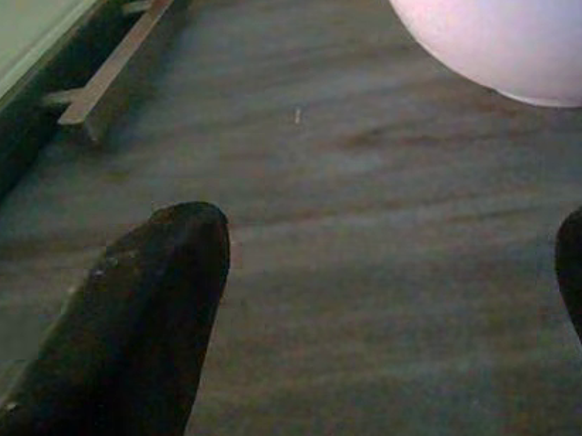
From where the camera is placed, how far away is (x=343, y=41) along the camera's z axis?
9.62 inches

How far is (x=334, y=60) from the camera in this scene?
234mm

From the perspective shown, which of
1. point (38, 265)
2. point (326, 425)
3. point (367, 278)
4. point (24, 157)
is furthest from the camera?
point (24, 157)

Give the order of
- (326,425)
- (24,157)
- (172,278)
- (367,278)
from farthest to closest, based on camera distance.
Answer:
(24,157) > (367,278) > (326,425) > (172,278)

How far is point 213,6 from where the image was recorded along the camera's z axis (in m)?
0.299

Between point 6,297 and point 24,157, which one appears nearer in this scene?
point 6,297

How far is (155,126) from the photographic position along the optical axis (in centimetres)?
22.5

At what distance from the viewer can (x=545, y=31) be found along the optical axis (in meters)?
0.144

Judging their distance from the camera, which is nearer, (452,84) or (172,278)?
(172,278)

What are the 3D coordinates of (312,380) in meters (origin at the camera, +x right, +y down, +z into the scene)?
(0.005, 0.037, 0.132)

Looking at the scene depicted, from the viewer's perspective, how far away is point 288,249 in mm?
163

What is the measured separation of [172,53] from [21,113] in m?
0.071

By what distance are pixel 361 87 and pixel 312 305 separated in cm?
10.1

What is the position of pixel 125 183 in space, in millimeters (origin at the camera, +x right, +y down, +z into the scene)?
(-56, -12, 204)

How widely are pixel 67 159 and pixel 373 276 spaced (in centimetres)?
13.3

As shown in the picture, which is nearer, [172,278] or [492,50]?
[172,278]

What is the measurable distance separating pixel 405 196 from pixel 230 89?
0.099 meters

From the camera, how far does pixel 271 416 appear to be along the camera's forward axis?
0.128 meters

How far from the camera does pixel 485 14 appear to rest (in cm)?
15.0

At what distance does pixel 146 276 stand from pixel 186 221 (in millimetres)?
17

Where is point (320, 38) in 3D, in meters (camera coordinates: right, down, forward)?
(0.013, -0.079, 0.251)

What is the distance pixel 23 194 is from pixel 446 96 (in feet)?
0.500

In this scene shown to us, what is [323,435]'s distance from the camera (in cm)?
12.3
